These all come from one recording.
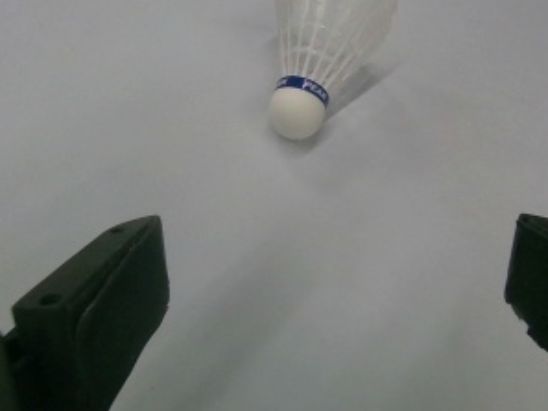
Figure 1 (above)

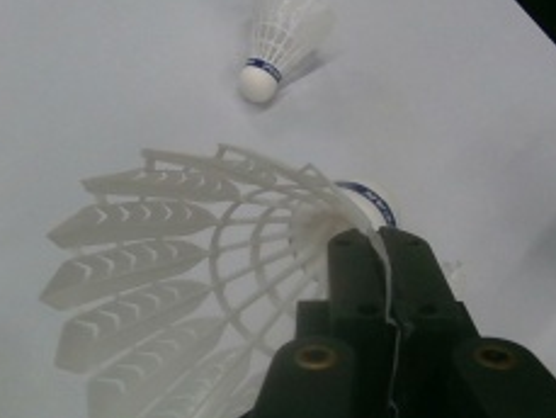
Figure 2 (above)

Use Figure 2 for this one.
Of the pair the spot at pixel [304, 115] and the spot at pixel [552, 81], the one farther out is the spot at pixel [552, 81].
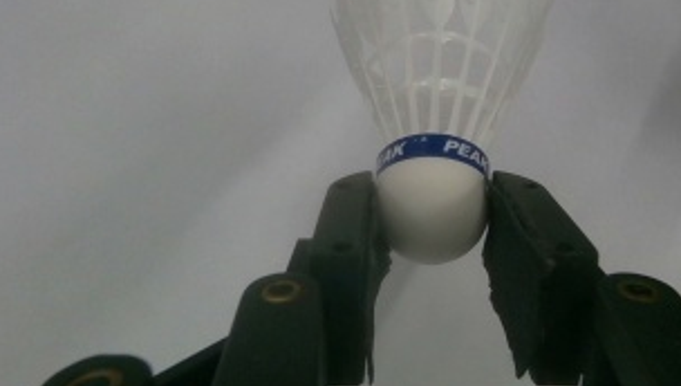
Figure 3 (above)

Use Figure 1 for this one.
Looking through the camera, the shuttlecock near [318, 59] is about 18.2cm away.
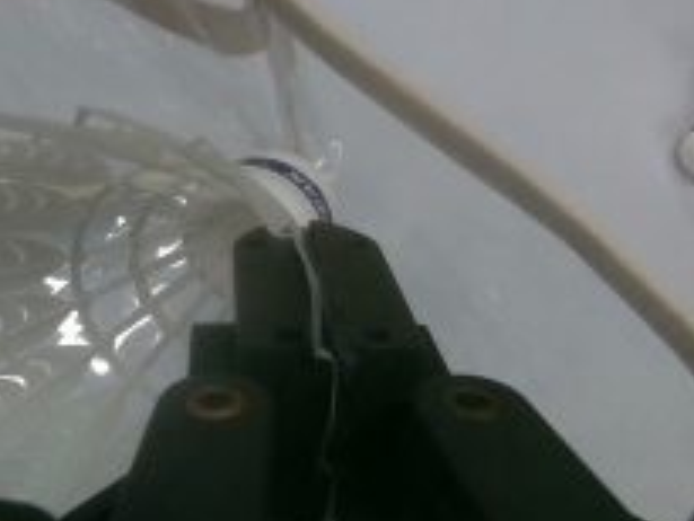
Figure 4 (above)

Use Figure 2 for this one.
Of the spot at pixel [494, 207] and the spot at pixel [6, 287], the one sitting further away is the spot at pixel [494, 207].
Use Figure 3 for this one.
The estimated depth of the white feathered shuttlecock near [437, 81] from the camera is 9.0cm.
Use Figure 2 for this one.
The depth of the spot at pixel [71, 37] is 35.4cm.
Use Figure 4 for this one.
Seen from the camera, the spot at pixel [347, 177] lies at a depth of 36.7cm.
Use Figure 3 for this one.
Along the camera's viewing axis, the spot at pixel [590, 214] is 24.0cm out.
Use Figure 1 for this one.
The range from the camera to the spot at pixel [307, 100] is 17.6cm.
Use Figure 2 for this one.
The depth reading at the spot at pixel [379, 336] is 8.1cm.
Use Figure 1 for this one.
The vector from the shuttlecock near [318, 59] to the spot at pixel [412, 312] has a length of 11.7cm.
